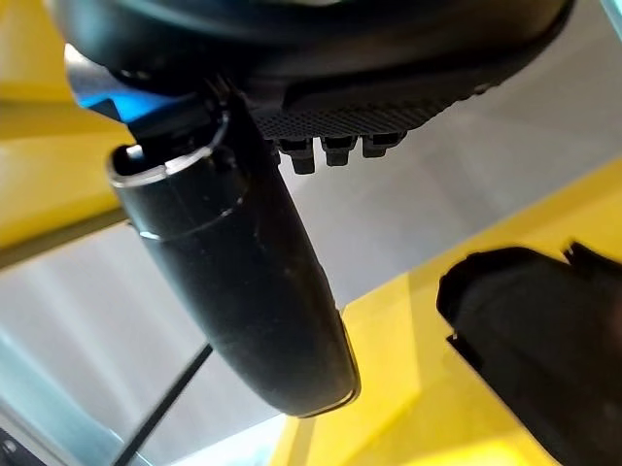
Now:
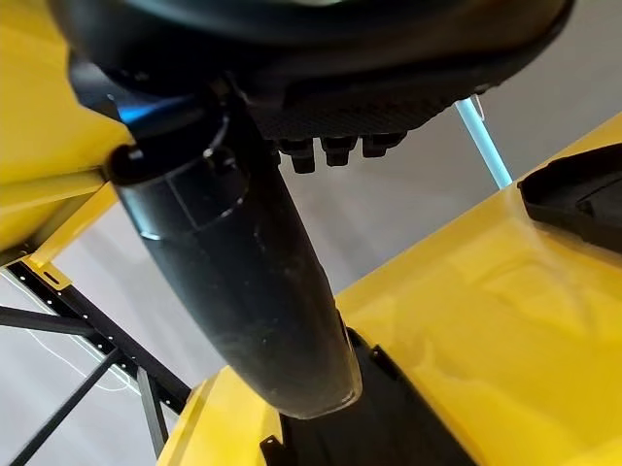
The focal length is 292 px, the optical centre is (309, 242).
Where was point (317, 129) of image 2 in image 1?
on the gripper
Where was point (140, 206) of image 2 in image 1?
on the gripper
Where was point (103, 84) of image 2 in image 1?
on the gripper
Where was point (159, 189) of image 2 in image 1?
on the gripper
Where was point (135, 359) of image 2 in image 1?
hidden
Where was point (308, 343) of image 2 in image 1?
on the gripper
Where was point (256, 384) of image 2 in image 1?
on the gripper
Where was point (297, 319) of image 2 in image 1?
on the gripper
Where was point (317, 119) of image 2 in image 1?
on the gripper
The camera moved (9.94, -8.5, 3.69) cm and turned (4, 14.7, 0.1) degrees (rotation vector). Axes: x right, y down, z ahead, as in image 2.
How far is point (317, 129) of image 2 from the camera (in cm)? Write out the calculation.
In image 1: it moves with the camera, so can't triangulate
Estimated depth ~ 7.4 cm
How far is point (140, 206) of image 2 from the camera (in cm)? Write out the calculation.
In image 1: it moves with the camera, so can't triangulate
Estimated depth ~ 5.4 cm
